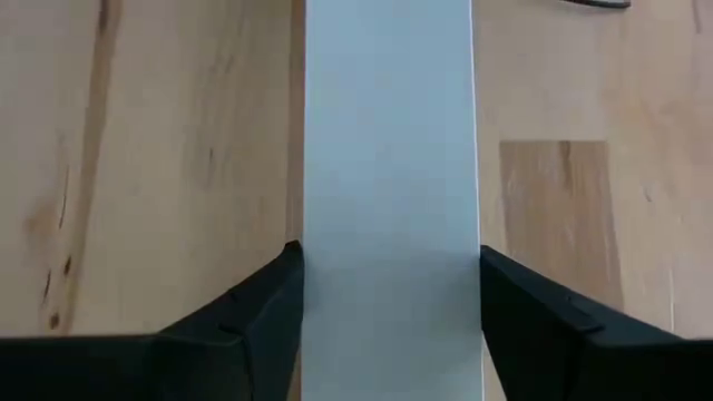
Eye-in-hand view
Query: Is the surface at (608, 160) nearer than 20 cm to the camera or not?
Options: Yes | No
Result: Yes
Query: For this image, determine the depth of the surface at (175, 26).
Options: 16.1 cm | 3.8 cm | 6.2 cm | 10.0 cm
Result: 16.1 cm
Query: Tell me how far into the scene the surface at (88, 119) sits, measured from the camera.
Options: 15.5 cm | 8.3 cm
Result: 15.5 cm
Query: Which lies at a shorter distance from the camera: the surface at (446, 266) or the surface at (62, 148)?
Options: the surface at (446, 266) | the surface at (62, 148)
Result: the surface at (446, 266)
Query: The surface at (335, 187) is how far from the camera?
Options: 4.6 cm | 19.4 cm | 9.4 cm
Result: 9.4 cm
